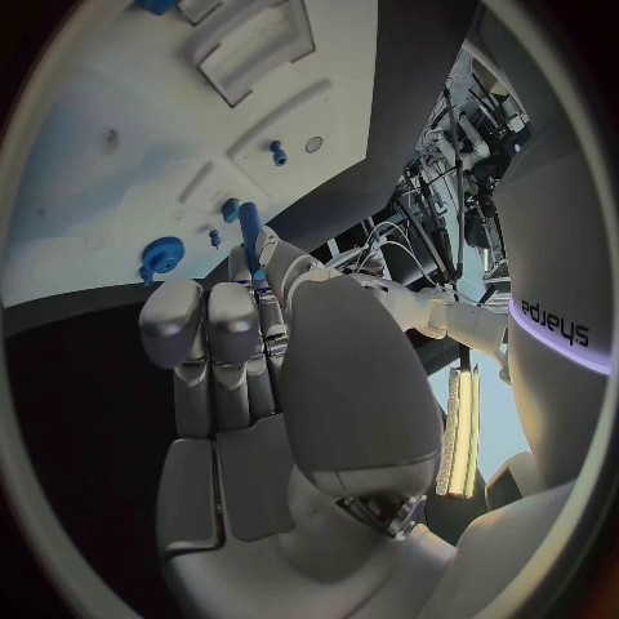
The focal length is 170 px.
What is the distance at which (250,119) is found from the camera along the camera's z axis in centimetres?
11.3

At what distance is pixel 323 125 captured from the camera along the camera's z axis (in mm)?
149

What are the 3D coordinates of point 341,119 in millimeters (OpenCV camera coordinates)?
(41, -173, 150)

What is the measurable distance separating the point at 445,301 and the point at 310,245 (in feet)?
1.499

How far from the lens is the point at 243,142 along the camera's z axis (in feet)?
0.424

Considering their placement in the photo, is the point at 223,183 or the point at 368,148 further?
the point at 368,148

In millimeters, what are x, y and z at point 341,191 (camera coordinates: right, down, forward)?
(77, -199, 331)

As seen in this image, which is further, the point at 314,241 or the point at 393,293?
the point at 314,241

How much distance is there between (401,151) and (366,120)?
162 mm

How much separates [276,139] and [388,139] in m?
0.207

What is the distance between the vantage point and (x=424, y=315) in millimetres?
401

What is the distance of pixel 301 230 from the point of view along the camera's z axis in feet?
1.422

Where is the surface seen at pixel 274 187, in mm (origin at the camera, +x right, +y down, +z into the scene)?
(-42, -133, 214)

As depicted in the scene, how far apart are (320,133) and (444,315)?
467mm

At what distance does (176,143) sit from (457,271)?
0.849 m

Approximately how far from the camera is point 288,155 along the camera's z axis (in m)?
0.168

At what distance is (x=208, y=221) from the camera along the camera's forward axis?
0.668 feet

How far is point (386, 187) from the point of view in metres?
0.406

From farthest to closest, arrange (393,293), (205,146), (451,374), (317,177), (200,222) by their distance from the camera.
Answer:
1. (451,374)
2. (393,293)
3. (317,177)
4. (200,222)
5. (205,146)

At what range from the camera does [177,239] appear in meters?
0.191

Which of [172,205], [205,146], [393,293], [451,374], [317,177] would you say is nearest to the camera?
[205,146]

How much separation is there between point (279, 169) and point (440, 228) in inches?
26.92
